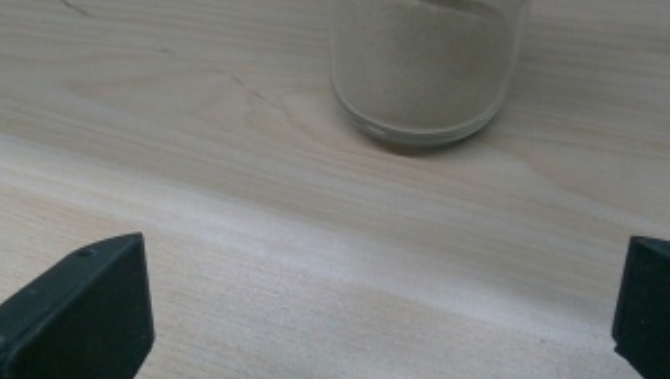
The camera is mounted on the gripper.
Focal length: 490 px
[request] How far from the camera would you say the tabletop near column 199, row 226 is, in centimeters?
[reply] 16.9 centimeters
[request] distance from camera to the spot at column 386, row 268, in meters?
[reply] 0.157 meters
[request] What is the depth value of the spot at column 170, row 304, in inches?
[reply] 5.9 inches
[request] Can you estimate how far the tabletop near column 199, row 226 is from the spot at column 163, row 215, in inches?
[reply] 0.6 inches
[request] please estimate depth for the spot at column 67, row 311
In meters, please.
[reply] 0.064 meters
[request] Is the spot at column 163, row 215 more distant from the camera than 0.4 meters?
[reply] No
